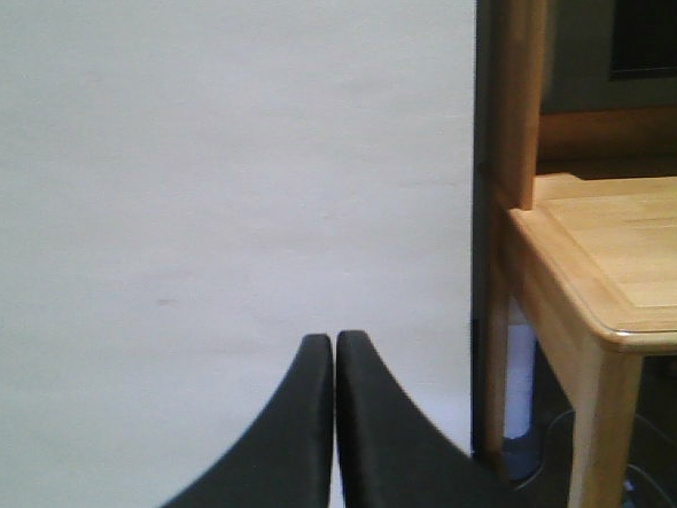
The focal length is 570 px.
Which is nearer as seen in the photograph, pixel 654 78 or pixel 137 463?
pixel 654 78

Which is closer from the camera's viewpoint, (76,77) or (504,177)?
(76,77)

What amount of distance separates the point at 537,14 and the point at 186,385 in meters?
0.741

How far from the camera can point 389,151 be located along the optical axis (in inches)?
29.66

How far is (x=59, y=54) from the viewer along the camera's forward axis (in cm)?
70.2

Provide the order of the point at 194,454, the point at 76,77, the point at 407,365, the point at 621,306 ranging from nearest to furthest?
the point at 621,306 → the point at 76,77 → the point at 407,365 → the point at 194,454

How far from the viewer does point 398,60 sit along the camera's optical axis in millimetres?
703

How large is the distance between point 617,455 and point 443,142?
0.406 meters

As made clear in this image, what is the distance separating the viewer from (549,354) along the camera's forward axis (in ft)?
2.234

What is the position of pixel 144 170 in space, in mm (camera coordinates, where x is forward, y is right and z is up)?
(770, -264, 114)

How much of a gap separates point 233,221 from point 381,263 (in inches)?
8.63

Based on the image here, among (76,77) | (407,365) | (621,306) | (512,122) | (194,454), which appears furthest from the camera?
(194,454)

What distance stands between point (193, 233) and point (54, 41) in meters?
0.297

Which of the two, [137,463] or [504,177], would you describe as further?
[137,463]

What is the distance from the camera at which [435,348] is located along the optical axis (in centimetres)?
88.1

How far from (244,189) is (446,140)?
28.0 centimetres

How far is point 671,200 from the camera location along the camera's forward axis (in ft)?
2.528

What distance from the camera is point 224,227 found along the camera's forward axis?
804mm

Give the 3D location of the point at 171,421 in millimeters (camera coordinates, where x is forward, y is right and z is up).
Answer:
(952, -274, -275)

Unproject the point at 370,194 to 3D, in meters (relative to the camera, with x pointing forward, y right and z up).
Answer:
(0.779, 0.044, 0.082)

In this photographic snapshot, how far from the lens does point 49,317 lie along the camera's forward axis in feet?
2.859

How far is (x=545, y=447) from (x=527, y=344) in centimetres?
42.3

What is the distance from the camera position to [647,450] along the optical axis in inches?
52.66
